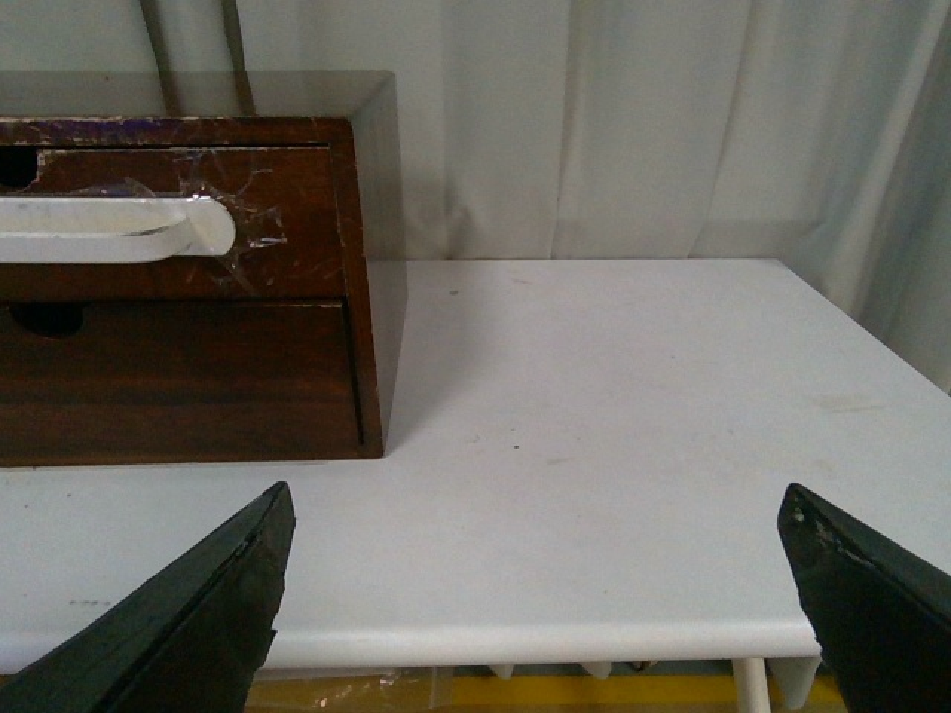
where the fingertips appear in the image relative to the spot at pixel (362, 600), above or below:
Above.
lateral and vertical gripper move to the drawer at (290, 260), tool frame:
Left: 10.8 centimetres / down: 4.1 centimetres.
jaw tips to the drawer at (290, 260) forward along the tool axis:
22.4 centimetres.
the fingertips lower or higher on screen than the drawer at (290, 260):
Lower.
